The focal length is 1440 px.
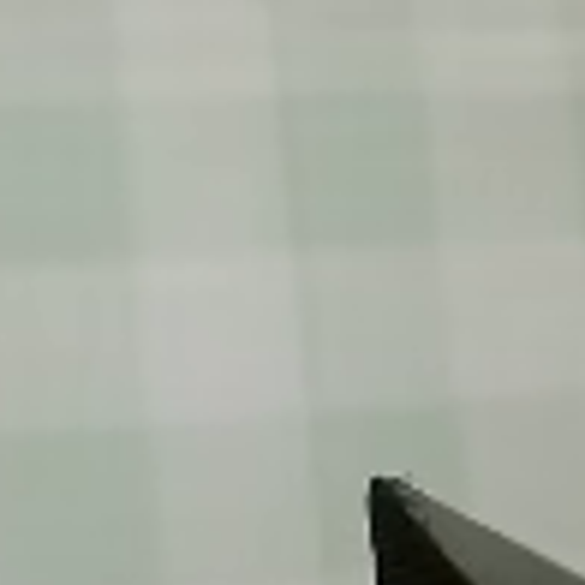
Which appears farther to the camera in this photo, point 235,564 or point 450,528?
point 235,564

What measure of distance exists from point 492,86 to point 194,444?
0.392 feet

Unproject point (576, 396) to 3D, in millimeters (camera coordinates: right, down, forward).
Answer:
(70, 26, 368)

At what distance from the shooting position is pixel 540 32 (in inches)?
14.90

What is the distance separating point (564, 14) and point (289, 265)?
0.10 m

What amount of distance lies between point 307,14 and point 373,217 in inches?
2.08

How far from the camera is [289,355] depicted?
347 millimetres

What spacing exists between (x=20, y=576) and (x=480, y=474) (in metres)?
0.12

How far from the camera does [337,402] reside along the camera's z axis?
0.35 m

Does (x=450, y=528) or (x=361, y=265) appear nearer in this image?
(x=450, y=528)

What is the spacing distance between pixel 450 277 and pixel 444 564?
0.26 meters

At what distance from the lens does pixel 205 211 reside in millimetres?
345

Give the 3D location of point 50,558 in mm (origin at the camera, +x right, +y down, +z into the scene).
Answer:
(-55, 61, 323)

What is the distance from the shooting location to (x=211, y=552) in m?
0.34

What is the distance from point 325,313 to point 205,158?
0.05 meters

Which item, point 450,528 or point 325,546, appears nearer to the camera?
point 450,528

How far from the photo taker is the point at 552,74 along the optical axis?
0.38 m

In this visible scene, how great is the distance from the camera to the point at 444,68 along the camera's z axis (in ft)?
1.21

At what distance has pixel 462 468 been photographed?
1.171ft

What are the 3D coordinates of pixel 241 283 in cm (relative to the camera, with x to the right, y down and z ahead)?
(-1.2, -0.2, 34.5)

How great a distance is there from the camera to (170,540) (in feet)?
1.09
